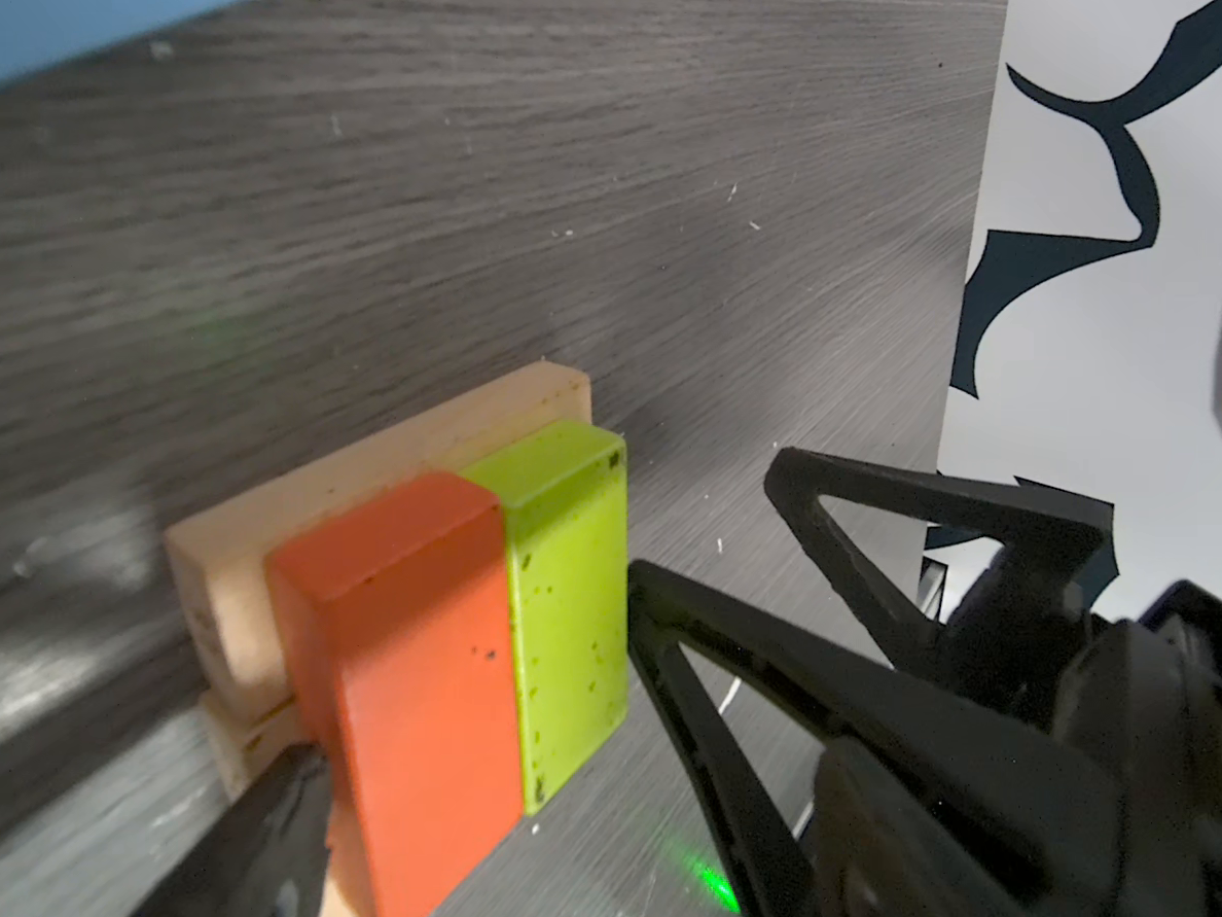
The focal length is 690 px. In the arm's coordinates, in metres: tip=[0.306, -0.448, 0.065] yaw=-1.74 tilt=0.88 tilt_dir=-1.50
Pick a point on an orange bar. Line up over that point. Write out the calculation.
Orange bar: at (418, 709)
Going straight down, the gripper lands at: (474, 728)
Offset right in the image ~ -0.010 m
Offset up in the image ~ 0.009 m
Image right, in the arm's axes = (cos(yaw), sin(yaw)) = (cos(-1.74), sin(-1.74)) = (-0.168, -0.986)
Image up, in the arm's axes = (-sin(yaw), cos(yaw)) = (0.986, -0.168)
Move = offset right * image right + offset up * image up = -0.010 * (-0.168, -0.986) + 0.009 * (0.986, -0.168) = (0.011, 0.008) m
Target = tip + move = (0.306, -0.448) + (0.011, 0.008) = (0.317, -0.440) m
Length of the move = sqrt(0.011**2 + 0.008**2) = 0.014 m
Lined up already (within 0.02 m)? 0.014 < 0.02, so yes
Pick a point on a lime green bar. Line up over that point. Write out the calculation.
Lime green bar: at (569, 625)
Going straight down, the gripper lands at: (474, 728)
Offset right in the image ~ 0.020 m
Offset up in the image ~ 0.006 m
Image right, in the arm's axes = (cos(yaw), sin(yaw)) = (cos(-1.74), sin(-1.74)) = (-0.168, -0.986)
Image up, in the arm's axes = (-sin(yaw), cos(yaw)) = (0.986, -0.168)
Move = offset right * image right + offset up * image up = 0.020 * (-0.168, -0.986) + 0.006 * (0.986, -0.168) = (0.003, -0.021) m
Target = tip + move = (0.306, -0.448) + (0.003, -0.021) = (0.309, -0.469) m
Length of the move = sqrt(0.003**2 + (-0.021)**2) = 0.021 m
Lined up already (within 0.02 m)? 0.021 >= 0.02, so no
